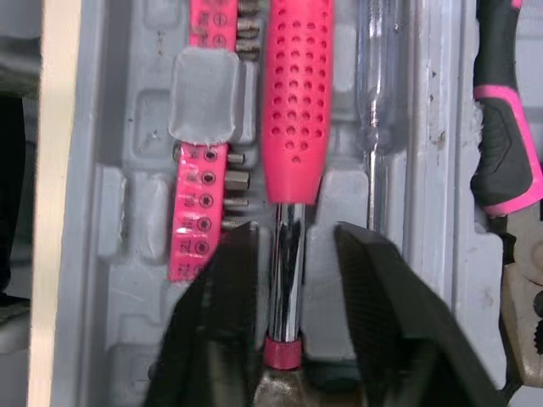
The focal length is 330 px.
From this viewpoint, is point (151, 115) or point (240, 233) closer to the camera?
point (240, 233)

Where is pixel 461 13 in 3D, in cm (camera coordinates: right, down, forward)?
(6.2, -6.3, 10.8)

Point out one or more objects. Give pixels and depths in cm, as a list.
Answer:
- screwdriver [374,75]: 11.4 cm
- bit strip [204,178]: 10.8 cm

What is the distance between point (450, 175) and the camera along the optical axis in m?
0.106

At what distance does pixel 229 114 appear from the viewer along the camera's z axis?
107 millimetres

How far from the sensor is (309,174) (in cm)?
10.2

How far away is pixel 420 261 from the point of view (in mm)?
105

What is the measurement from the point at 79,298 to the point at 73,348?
0.051 feet

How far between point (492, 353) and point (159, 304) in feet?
0.361

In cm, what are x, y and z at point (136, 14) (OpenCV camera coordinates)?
(-5.1, -7.1, 12.2)

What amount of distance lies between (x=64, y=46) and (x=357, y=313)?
0.144 metres

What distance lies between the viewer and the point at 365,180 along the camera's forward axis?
10.8cm

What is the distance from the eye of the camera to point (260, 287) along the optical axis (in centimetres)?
10.9

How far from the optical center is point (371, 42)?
0.114m

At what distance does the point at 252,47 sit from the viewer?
11.3 cm

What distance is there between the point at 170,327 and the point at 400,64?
10.7 centimetres
